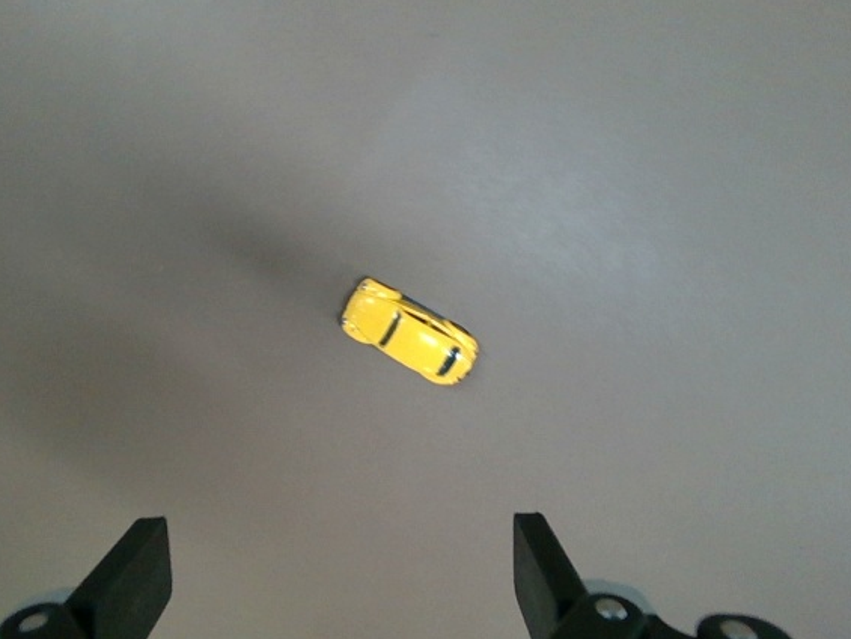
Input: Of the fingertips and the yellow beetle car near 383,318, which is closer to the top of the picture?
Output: The yellow beetle car near 383,318.
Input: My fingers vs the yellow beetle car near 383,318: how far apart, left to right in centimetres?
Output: Right: 1.4 centimeters.
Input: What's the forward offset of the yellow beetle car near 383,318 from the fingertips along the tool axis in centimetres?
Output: Roughly 25.8 centimeters.
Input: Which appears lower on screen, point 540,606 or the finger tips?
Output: Point 540,606.
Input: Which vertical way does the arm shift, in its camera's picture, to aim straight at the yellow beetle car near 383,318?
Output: Up.
